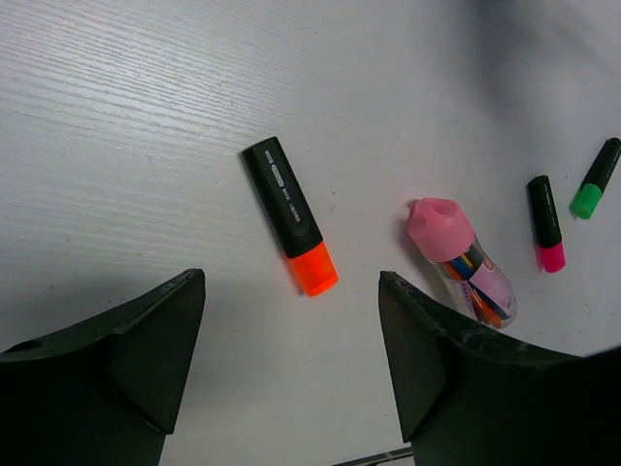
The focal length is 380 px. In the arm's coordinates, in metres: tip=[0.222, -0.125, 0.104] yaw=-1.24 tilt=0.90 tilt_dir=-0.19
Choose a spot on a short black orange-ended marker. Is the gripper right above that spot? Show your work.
Short black orange-ended marker: at (296, 228)
Going straight down, the gripper lands at: (212, 246)
Gap right in the image: about 0.048 m
Gap up in the image: about 0.010 m
Image right, in the arm's axes = (cos(yaw), sin(yaw)) = (cos(-1.24), sin(-1.24)) = (0.325, -0.946)
Image up, in the arm's axes = (-sin(yaw), cos(yaw)) = (0.946, 0.325)
Move = gap right * image right + gap up * image up = 0.048 * (0.325, -0.946) + 0.010 * (0.946, 0.325) = (0.025, -0.042) m
New position = tip + move = (0.222, -0.125) + (0.025, -0.042) = (0.247, -0.167) m
Distance to move = sqrt(0.025^2 + (-0.042)^2) = 0.049 m
Lined up (within 0.02 m)? 0.049 >= 0.02, so no
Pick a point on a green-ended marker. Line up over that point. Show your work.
Green-ended marker: at (583, 206)
Going straight down, the gripper lands at: (212, 246)
Gap right in the image: about 0.411 m
Gap up in the image: about 0.015 m
Image right, in the arm's axes = (cos(yaw), sin(yaw)) = (cos(-1.24), sin(-1.24)) = (0.325, -0.946)
Image up, in the arm's axes = (-sin(yaw), cos(yaw)) = (0.946, 0.325)
Move = gap right * image right + gap up * image up = 0.411 * (0.325, -0.946) + 0.015 * (0.946, 0.325) = (0.148, -0.384) m
New position = tip + move = (0.222, -0.125) + (0.148, -0.384) = (0.370, -0.509) m
Distance to move = sqrt(0.148^2 + (-0.384)^2) = 0.412 m
Lined up before moving (within 0.02 m)? 0.412 >= 0.02, so no
